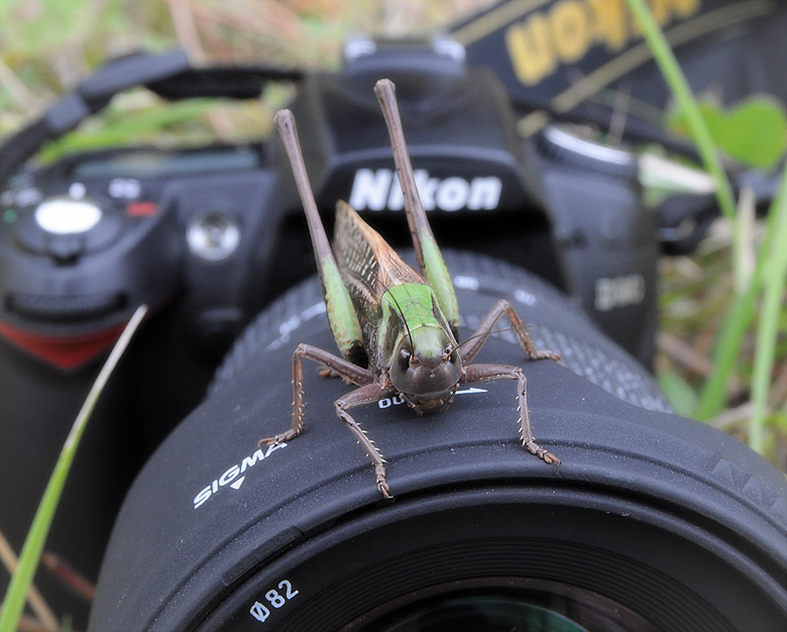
approx. length of the grasshopper @ (394, 309) (cm) = 6.2
the grasshopper @ (394, 309) depth from viewpoint (cm) = 17.3
